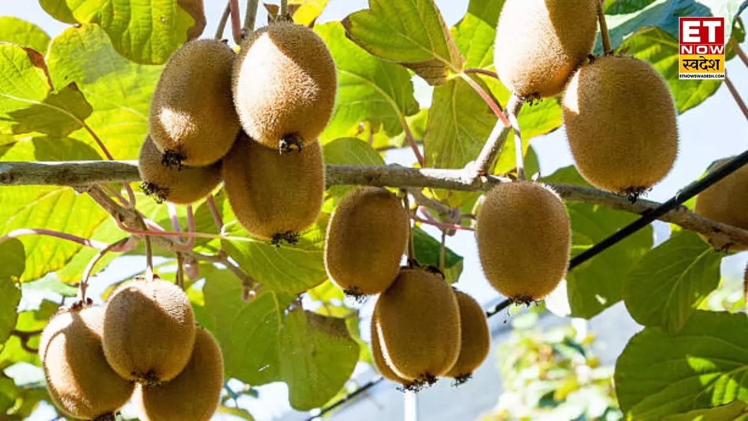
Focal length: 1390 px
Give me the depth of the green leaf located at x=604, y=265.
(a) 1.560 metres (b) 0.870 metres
b

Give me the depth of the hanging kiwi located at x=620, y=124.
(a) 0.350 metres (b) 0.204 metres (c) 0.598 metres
c

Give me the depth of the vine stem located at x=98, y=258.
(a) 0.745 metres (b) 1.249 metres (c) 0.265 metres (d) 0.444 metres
a

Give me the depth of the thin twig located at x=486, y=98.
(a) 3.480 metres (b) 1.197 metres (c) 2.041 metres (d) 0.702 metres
d

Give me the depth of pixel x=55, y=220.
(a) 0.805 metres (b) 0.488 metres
a

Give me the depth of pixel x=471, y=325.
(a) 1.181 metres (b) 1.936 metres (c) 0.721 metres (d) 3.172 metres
c

